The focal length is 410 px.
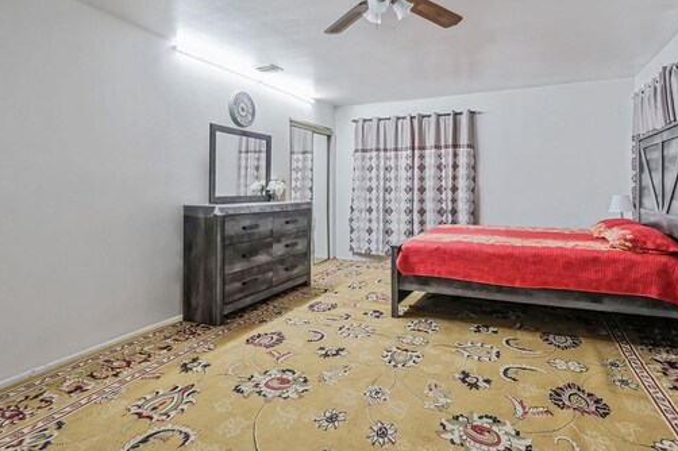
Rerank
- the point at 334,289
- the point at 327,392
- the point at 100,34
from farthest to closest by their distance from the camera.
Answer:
the point at 334,289
the point at 100,34
the point at 327,392

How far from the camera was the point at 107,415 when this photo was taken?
2.08 meters

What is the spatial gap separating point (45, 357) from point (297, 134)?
162 inches

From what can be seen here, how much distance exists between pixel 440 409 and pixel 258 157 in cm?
338

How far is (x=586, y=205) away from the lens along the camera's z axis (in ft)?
17.1

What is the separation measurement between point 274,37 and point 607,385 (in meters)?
3.53

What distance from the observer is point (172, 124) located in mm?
3578

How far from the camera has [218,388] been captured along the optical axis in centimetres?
235

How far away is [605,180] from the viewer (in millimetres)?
5106

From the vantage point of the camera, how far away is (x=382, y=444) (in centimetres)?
182

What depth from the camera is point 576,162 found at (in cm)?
523

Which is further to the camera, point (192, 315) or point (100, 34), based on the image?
point (192, 315)

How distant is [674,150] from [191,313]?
4.14 metres

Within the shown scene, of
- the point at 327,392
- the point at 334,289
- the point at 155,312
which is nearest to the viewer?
the point at 327,392

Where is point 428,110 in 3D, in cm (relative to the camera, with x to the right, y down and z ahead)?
(132, -171, 600)

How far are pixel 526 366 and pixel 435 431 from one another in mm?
1037

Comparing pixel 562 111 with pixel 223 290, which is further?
pixel 562 111

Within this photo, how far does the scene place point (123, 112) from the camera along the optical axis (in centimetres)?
313

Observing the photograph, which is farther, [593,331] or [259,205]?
[259,205]

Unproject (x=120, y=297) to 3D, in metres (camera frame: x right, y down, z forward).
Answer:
(-1.69, 0.56, 3.17)

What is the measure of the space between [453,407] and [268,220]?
2.56 m

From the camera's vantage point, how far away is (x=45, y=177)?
104 inches

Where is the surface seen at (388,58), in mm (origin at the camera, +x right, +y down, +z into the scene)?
(504, -1713, 4162)
